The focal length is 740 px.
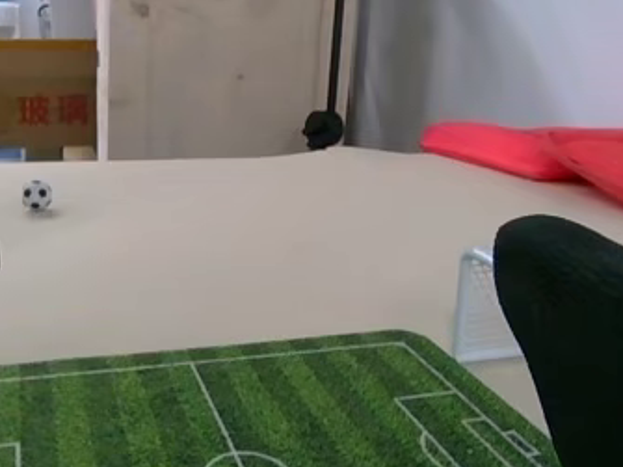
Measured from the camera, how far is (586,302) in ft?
0.270

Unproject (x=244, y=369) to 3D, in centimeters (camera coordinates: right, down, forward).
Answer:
(-2.9, 5.9, 32.0)

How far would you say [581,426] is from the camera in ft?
0.280

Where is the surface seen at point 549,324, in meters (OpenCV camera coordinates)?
(0.028, 0.011, 0.090)

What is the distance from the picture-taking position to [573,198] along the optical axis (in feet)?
2.266

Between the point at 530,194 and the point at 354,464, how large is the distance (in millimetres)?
479

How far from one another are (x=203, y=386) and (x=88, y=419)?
51 mm

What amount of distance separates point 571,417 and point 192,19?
113.2 centimetres

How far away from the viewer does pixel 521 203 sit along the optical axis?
2.144ft

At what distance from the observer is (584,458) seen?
0.085 m

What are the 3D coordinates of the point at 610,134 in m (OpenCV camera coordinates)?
(0.300, -0.101, 0.774)

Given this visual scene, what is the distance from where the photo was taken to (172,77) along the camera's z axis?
1157 mm

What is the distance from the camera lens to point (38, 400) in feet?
0.915

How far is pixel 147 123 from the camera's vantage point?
1167mm

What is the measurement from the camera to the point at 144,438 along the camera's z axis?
10.36 inches

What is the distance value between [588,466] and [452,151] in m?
0.765
